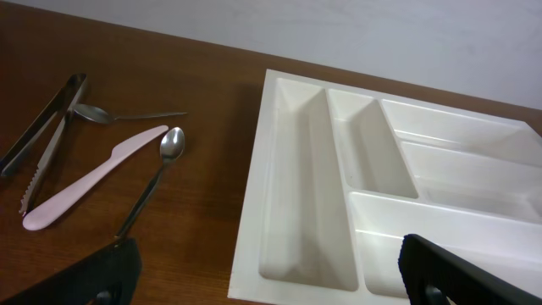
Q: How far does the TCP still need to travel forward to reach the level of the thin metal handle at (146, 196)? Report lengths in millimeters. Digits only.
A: 152
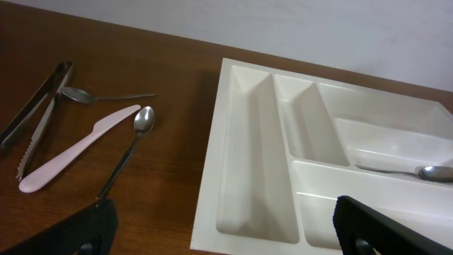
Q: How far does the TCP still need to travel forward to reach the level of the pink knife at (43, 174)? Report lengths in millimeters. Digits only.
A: 118
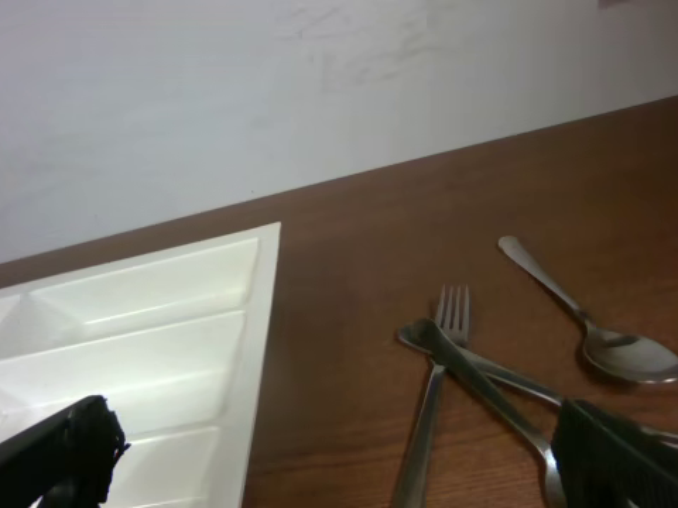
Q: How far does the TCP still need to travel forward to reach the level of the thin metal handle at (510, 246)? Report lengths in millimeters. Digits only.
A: 294
